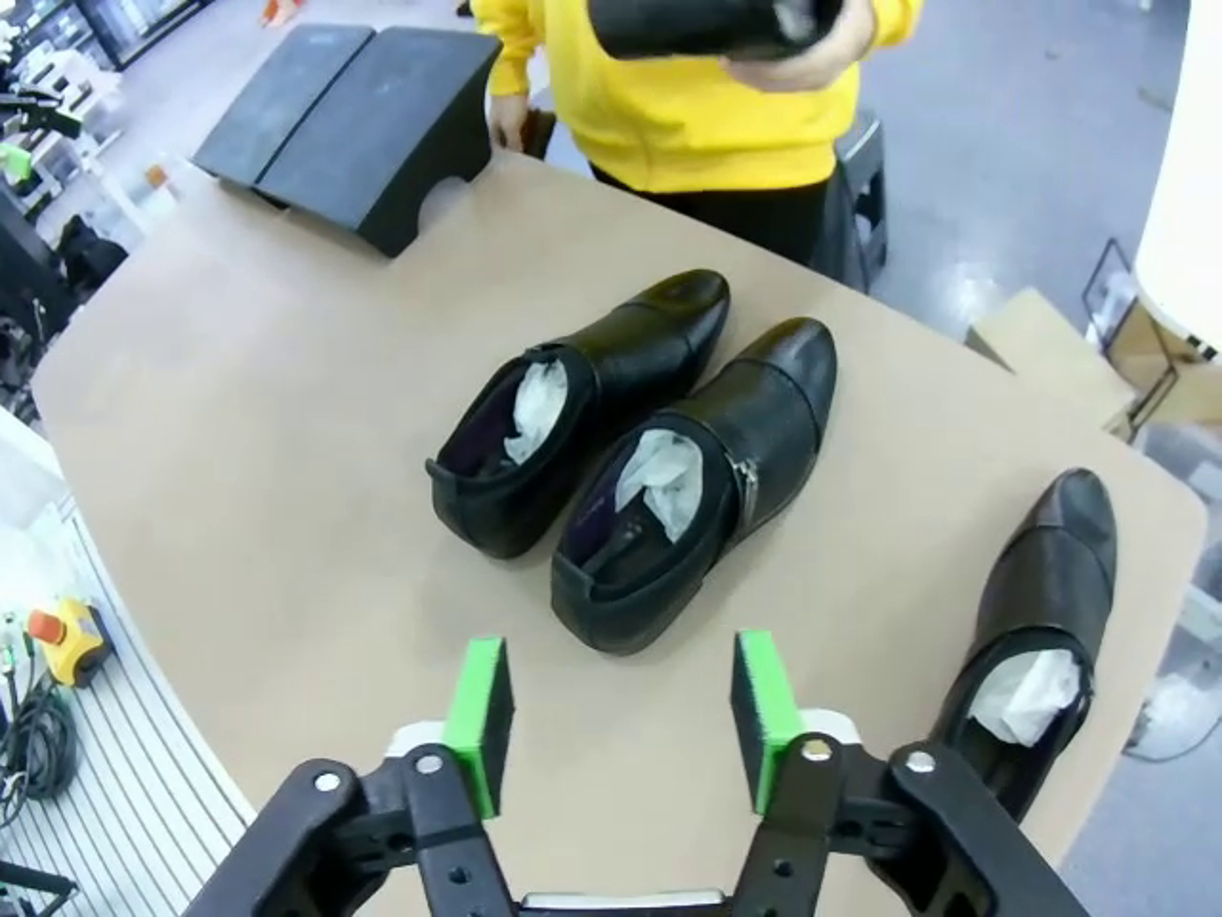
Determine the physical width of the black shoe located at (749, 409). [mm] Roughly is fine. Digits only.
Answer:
89
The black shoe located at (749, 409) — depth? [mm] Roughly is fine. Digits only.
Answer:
411
